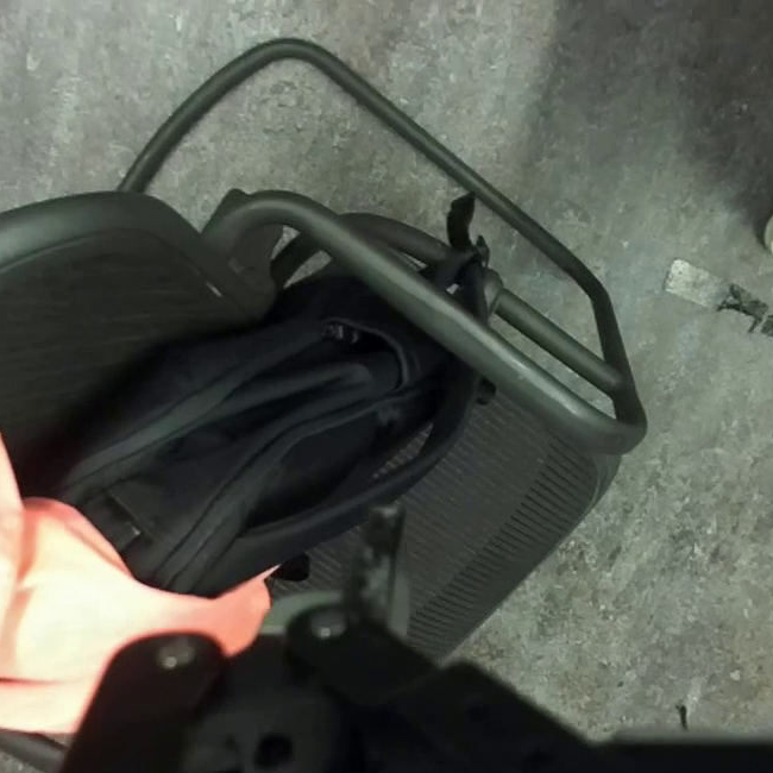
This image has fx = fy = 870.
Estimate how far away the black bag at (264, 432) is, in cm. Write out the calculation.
Physical span ≈ 14.7 cm
Endpoints: (207, 341), (331, 537)
Apparent span = √((331 - 207)² + (537 - 341)²) = 232 px
Distance = focal length × physical span / apparent span = 870 × 14.7 / 232 = 55.1 cm
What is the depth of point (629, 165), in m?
1.244
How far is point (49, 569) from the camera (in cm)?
45.7
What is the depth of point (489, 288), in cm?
75.2
